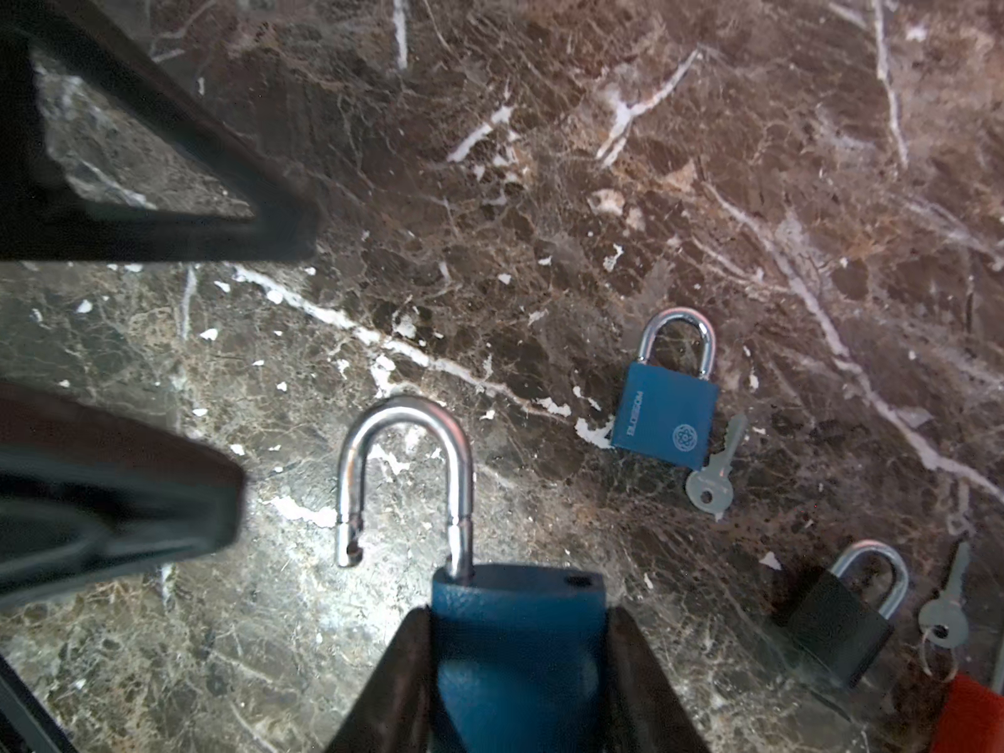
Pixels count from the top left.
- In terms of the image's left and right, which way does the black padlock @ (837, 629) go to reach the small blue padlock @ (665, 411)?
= left
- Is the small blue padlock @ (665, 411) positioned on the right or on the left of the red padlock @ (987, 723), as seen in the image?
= left
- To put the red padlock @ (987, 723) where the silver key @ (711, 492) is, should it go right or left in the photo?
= left
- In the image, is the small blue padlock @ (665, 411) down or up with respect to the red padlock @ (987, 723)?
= up
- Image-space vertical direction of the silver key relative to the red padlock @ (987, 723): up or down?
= up
